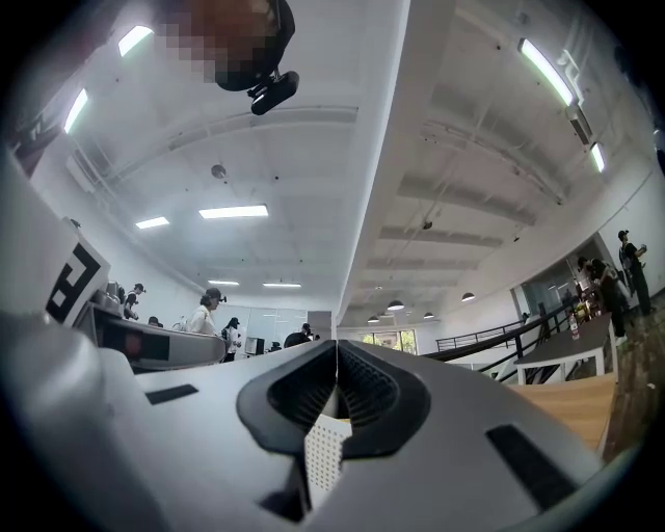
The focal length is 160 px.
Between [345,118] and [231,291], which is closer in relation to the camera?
[345,118]

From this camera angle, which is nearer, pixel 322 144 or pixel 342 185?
pixel 322 144

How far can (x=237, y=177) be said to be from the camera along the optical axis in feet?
7.960

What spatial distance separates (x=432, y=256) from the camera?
5.009 m

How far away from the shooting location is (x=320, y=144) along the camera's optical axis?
2.067 meters

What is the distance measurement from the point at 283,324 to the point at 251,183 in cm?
461.5

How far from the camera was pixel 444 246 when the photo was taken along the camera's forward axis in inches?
176.83

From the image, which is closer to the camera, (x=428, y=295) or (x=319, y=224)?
(x=319, y=224)

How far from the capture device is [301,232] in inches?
154.92

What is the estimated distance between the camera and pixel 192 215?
3110 millimetres

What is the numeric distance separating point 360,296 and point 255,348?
4452 mm

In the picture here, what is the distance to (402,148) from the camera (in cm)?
80.8

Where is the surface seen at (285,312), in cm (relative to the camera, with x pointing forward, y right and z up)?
(553.3, -183.5, -176.7)

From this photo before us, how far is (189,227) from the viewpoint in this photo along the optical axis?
11.305 ft

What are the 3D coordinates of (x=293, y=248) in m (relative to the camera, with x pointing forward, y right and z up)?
(4.568, -1.228, 0.467)

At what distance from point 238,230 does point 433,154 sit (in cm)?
465.0

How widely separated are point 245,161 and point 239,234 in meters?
2.247

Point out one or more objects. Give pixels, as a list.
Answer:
- basket (324, 455)
